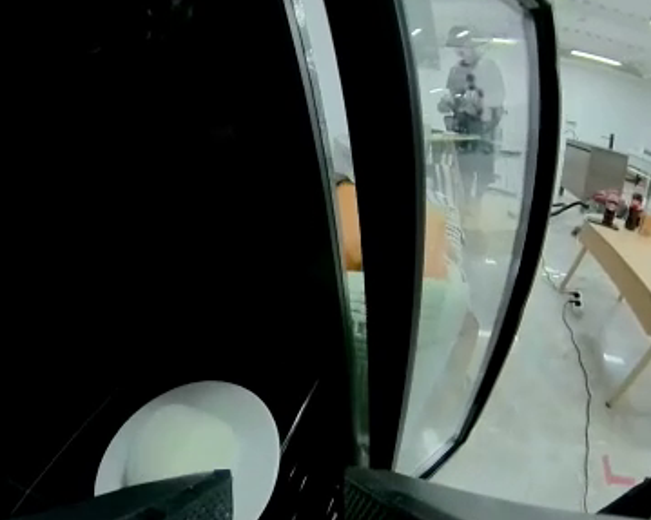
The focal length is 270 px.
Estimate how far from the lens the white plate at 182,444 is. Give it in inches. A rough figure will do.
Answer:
~5 inches.
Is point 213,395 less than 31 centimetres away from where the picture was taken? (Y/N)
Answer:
Y.
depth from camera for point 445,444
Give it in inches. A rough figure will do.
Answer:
~25 inches.
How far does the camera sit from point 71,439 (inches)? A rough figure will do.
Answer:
~7 inches.
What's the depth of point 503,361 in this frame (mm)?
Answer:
~506 millimetres.
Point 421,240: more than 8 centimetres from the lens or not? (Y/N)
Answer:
Y.
